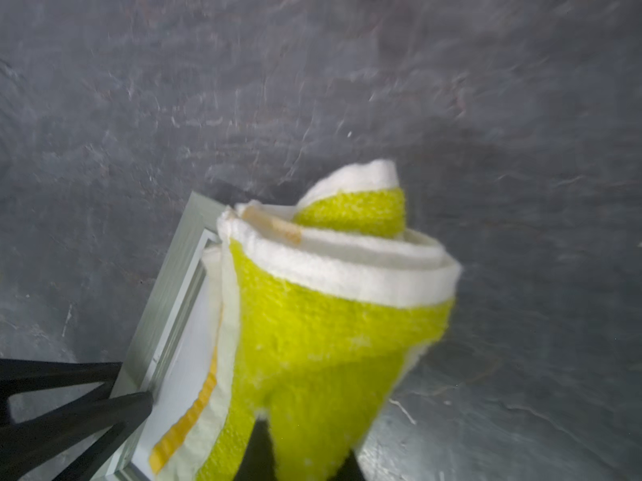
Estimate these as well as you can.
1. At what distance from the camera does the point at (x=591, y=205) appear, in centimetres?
13.0 centimetres.
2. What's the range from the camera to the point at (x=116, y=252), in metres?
0.201 metres.
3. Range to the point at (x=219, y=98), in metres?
0.190 metres.
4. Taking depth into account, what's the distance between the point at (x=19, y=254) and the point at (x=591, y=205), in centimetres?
42.5 centimetres.
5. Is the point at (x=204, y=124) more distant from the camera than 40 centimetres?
No.
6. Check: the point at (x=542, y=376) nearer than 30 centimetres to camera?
Yes.
